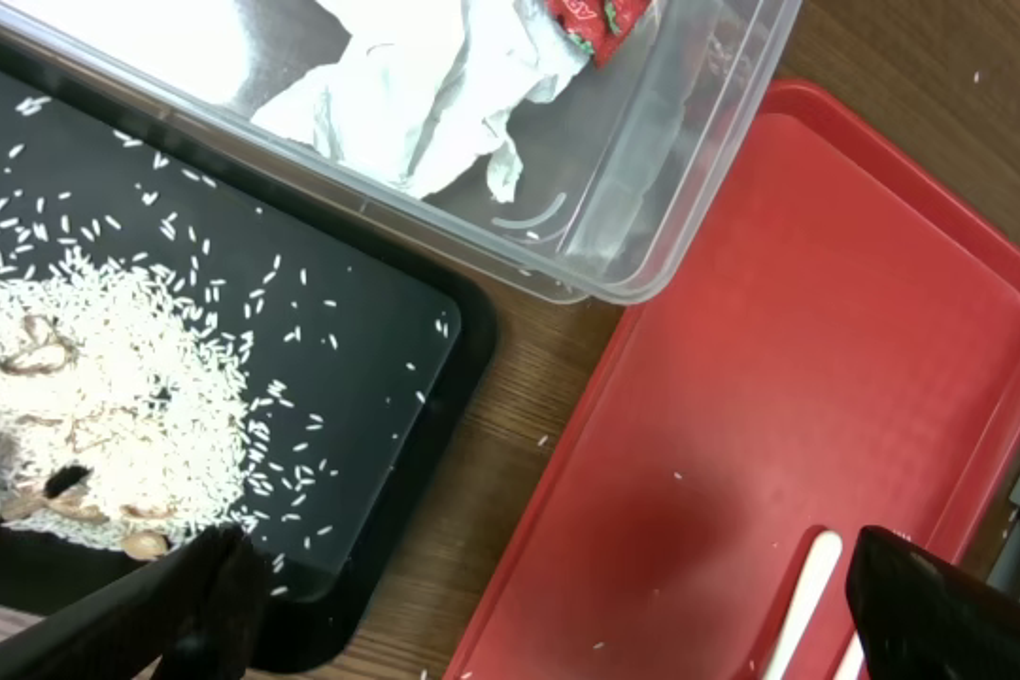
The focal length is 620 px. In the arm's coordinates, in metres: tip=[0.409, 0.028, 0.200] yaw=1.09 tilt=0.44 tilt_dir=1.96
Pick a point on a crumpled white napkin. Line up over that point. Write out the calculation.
Crumpled white napkin: at (424, 104)
Spot straight below the gripper: (427, 359)
Offset right in the picture ≈ -0.002 m
Offset up in the picture ≈ 0.110 m
Picture right, in the arm's axes = (cos(yaw), sin(yaw)) = (cos(1.09), sin(1.09)) = (0.462, 0.887)
Picture up, in the arm's axes = (-sin(yaw), cos(yaw)) = (-0.887, 0.462)
Move = offset right * picture right + offset up * picture up = -0.002 * (0.462, 0.887) + 0.110 * (-0.887, 0.462) = (-0.098, 0.049) m
Target = tip + move = (0.409, 0.028) + (-0.098, 0.049) = (0.311, 0.077) m
Length of the move = sqrt((-0.098)^2 + 0.049^2) = 0.110 m
Lined up before moving (within 0.02 m)? 0.110 >= 0.02, so no
